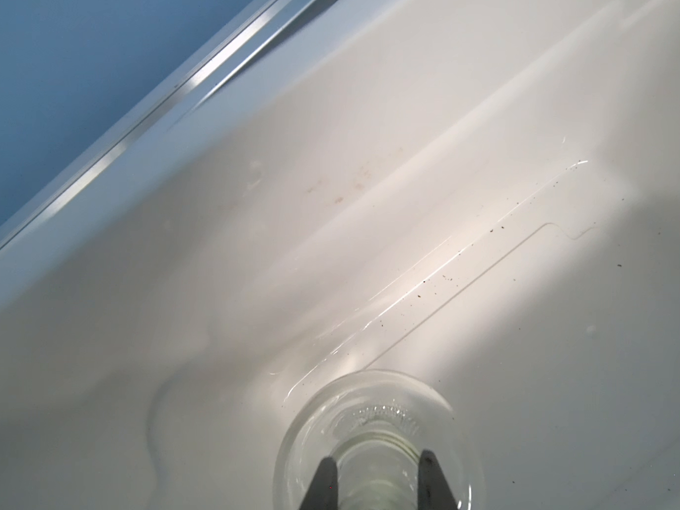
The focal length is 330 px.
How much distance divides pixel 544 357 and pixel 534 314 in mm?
25

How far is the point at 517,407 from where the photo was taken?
0.607 ft

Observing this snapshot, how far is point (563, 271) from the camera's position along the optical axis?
0.20 meters

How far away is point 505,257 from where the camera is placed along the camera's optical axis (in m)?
0.21

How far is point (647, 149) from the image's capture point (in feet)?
0.64

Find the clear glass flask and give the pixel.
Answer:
(375, 410)

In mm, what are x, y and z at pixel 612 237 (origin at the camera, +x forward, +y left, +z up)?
(197, -175, 10)

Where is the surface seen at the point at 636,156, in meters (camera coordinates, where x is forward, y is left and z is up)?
(0.198, -0.190, 0.059)

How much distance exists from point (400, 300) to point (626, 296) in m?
0.14

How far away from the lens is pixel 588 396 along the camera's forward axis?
178mm

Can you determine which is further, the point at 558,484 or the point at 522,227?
the point at 522,227

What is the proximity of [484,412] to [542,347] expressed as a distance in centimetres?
5.2

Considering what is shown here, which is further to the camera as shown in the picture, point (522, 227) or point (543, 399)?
point (522, 227)

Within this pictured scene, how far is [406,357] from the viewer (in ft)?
0.68

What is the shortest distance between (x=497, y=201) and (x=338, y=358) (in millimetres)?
144

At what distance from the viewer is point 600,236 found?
19.9 centimetres

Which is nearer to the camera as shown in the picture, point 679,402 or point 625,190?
point 679,402

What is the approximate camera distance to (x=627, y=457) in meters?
0.17
